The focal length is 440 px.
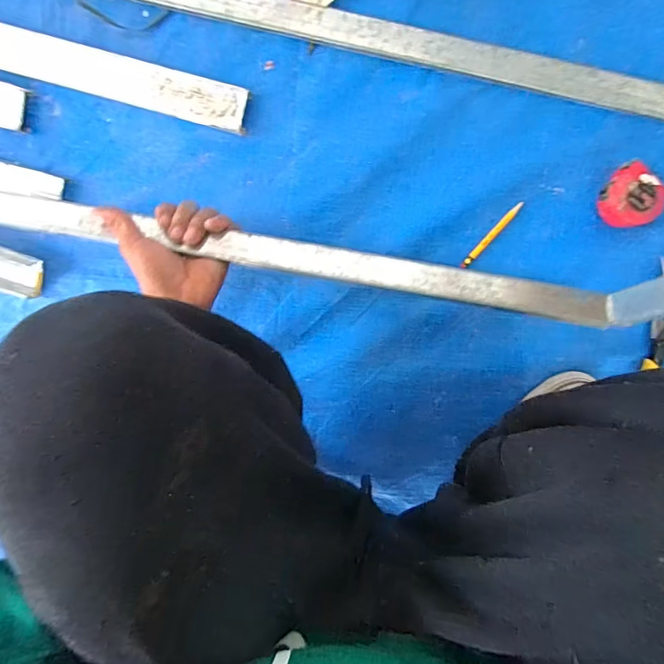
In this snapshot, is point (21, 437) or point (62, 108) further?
point (62, 108)

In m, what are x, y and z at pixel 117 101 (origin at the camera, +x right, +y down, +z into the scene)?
(-0.256, -0.276, 0.519)

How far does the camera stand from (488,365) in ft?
1.834

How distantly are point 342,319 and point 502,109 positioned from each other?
31.6 centimetres

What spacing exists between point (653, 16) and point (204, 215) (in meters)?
0.568

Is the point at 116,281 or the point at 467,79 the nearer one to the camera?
the point at 467,79

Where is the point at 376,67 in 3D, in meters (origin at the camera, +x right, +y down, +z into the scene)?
(0.053, -0.313, 0.505)

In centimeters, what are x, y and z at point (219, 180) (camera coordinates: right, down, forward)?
(-13.7, -18.7, 53.4)

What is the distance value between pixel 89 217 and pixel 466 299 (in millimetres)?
405

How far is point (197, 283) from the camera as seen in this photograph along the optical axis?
45.0 centimetres

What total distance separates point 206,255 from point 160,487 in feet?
0.834

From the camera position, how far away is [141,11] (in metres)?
0.503

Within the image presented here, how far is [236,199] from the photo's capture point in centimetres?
53.3

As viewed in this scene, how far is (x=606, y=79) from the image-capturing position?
0.497 m

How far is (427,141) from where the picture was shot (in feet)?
1.695

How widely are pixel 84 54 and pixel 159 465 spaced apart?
0.509 metres

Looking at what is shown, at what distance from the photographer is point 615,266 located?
53.2cm

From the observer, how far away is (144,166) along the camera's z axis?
0.543 meters

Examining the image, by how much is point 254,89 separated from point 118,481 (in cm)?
45.7

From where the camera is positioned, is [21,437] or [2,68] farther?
[2,68]

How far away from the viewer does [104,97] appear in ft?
1.711
